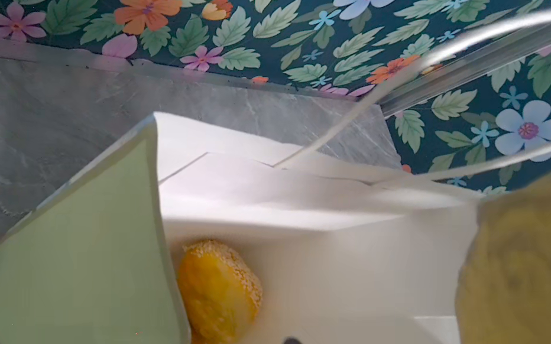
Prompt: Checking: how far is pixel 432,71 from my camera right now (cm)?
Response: 82.4cm

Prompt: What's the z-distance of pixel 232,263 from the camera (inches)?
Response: 12.1in

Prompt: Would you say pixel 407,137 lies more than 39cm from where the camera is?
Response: yep

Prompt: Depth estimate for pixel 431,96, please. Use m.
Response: 0.862m

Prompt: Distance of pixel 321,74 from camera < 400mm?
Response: nope

